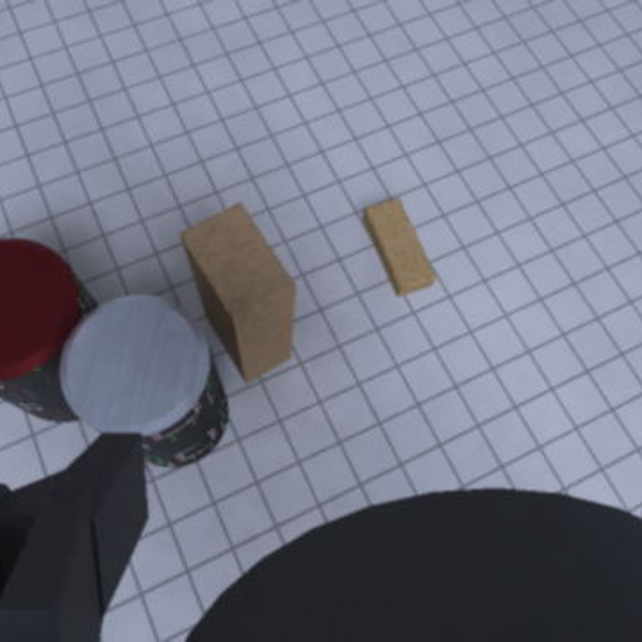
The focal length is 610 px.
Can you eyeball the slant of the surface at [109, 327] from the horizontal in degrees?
About 0 degrees
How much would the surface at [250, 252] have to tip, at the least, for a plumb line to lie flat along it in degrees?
About 90 degrees
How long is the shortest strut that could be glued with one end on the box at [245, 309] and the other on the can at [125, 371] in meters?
About 0.014 meters
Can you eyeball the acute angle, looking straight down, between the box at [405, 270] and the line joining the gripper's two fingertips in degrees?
About 70 degrees
